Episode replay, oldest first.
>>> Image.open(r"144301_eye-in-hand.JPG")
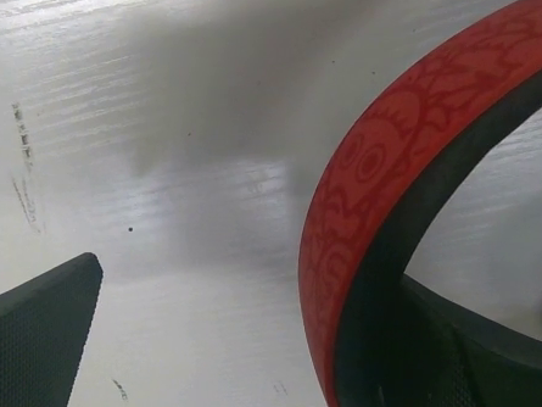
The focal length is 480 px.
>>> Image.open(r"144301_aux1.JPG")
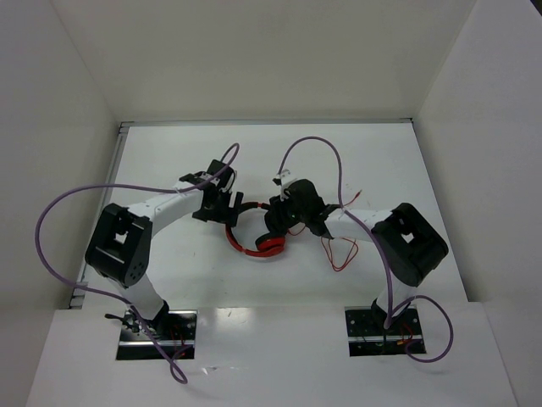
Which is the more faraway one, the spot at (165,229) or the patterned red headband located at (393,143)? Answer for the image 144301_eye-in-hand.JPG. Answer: The spot at (165,229).
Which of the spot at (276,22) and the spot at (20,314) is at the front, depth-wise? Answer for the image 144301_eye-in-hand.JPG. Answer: The spot at (20,314).
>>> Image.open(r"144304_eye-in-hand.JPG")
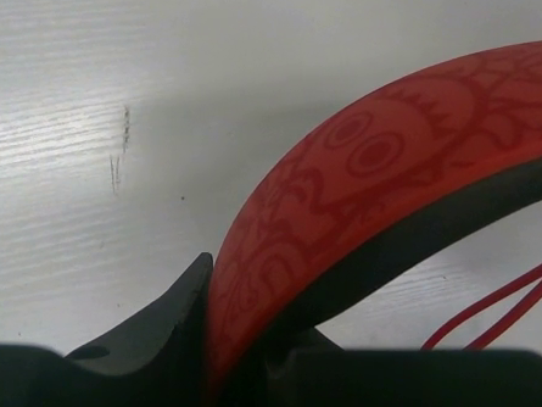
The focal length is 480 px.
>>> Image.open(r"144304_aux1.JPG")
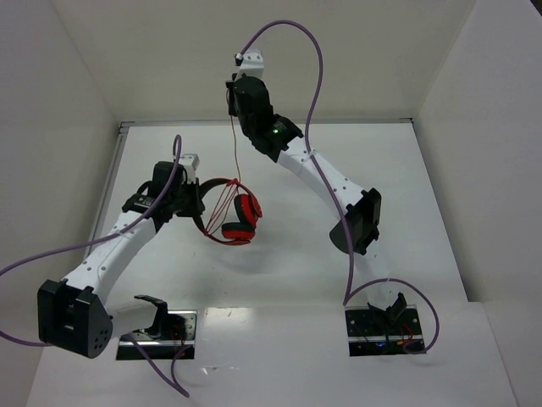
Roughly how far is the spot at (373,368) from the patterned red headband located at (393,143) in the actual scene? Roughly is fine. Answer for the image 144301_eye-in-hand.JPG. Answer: 0.06 metres.
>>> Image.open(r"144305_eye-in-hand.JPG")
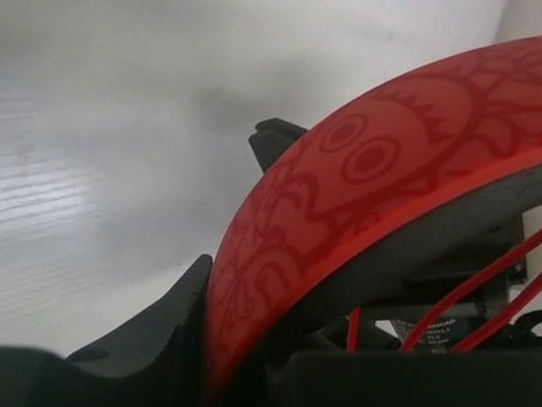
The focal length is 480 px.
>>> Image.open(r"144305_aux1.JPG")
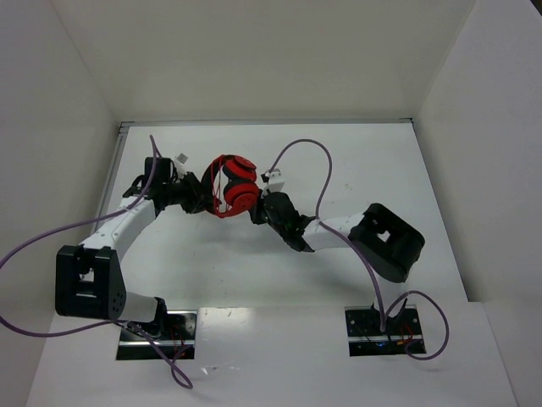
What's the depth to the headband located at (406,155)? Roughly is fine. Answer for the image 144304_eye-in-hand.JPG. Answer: 0.07 metres.
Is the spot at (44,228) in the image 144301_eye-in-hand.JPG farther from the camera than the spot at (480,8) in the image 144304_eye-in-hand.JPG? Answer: No.
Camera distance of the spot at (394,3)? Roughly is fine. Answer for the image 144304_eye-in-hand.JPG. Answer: 0.29 metres.
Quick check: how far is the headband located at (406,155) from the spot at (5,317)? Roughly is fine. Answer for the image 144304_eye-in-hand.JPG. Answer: 0.26 metres.
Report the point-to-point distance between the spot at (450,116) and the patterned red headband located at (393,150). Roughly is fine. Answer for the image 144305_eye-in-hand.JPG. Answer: 0.01 metres.
